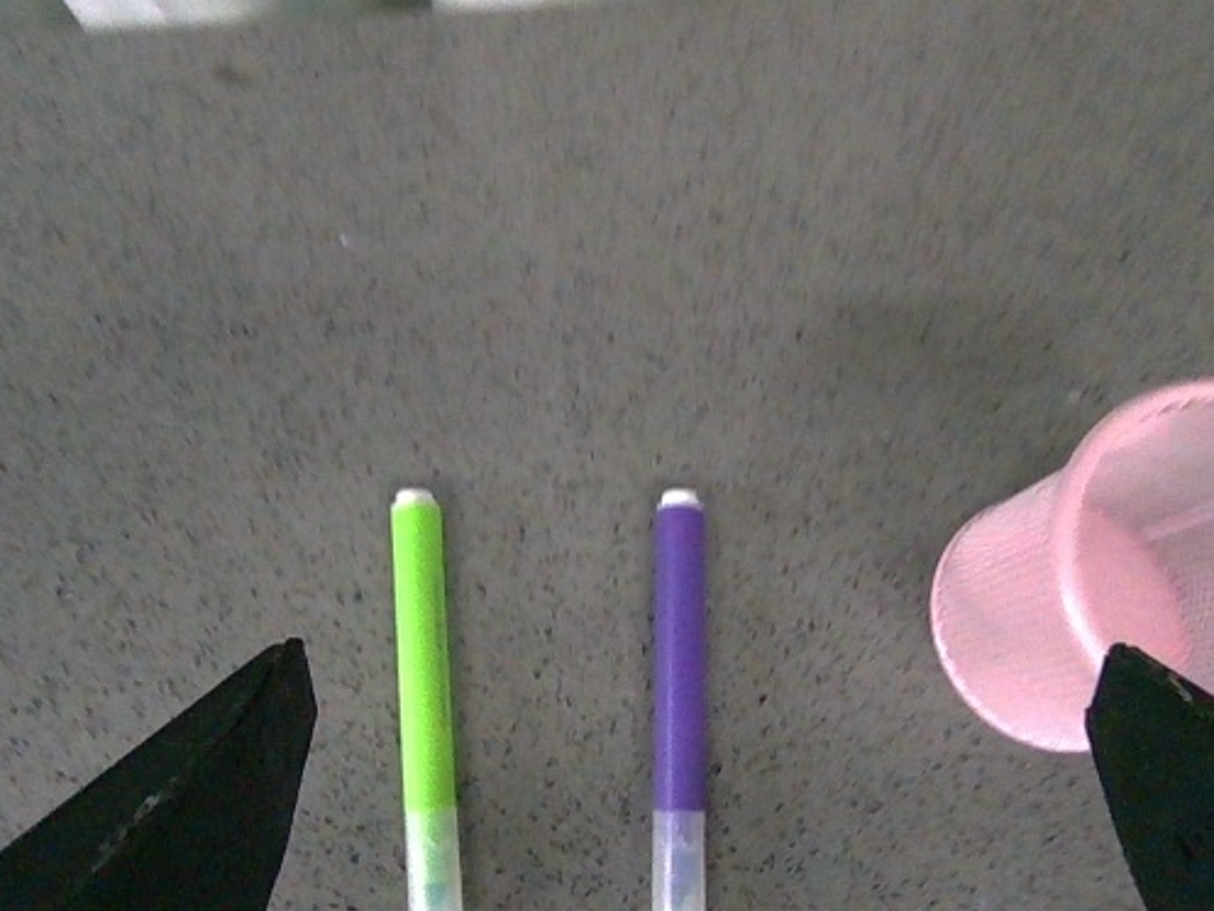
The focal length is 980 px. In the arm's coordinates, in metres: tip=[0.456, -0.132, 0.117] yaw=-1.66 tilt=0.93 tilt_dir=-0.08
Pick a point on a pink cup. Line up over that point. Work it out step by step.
Pink cup: pixel (1207, 536)
Where the gripper would land: (624, 822)
Error right in the image ≈ 0.152 m
Error up in the image ≈ 0.070 m
Image right, in the arm's axes = (cos(yaw), sin(yaw)) = (cos(-1.66), sin(-1.66)) = (-0.089, -0.996)
Image up, in the arm's axes = (-sin(yaw), cos(yaw)) = (0.996, -0.089)
Move = error right * image right + error up * image up = 0.152 * (-0.089, -0.996) + 0.070 * (0.996, -0.089) = (0.056, -0.158) m
New position = tip + move = (0.456, -0.132) + (0.056, -0.158) = (0.512, -0.290) m
Length of the move = sqrt(0.056^2 + (-0.158)^2) = 0.168 m
Lined up before moving (within 0.02 m)? 0.168 >= 0.02, so no
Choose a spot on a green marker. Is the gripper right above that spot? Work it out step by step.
Green marker: pixel (416, 514)
Where the gripper would land: (624, 822)
Error right in the image ≈ -0.065 m
Error up in the image ≈ 0.087 m
Image right, in the arm's axes = (cos(yaw), sin(yaw)) = (cos(-1.66), sin(-1.66)) = (-0.089, -0.996)
Image up, in the arm's axes = (-sin(yaw), cos(yaw)) = (0.996, -0.089)
Move = error right * image right + error up * image up = -0.065 * (-0.089, -0.996) + 0.087 * (0.996, -0.089) = (0.092, 0.057) m
New position = tip + move = (0.456, -0.132) + (0.092, 0.057) = (0.548, -0.075) m
Length of the move = sqrt(0.092^2 + 0.057^2) = 0.108 m
Lined up (within 0.02 m)? 0.108 >= 0.02, so no
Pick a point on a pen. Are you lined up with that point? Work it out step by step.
Pen: pixel (682, 523)
Where the gripper would land: (624, 822)
Error right in the image ≈ 0.017 m
Error up in the image ≈ 0.087 m
Image right, in the arm's axes = (cos(yaw), sin(yaw)) = (cos(-1.66), sin(-1.66)) = (-0.089, -0.996)
Image up, in the arm's axes = (-sin(yaw), cos(yaw)) = (0.996, -0.089)
Move = error right * image right + error up * image up = 0.017 * (-0.089, -0.996) + 0.087 * (0.996, -0.089) = (0.085, -0.025) m
New position = tip + move = (0.456, -0.132) + (0.085, -0.025) = (0.541, -0.157) m
Length of the move = sqrt(0.085^2 + (-0.025)^2) = 0.089 m
Lined up (within 0.02 m)? 0.089 >= 0.02, so no
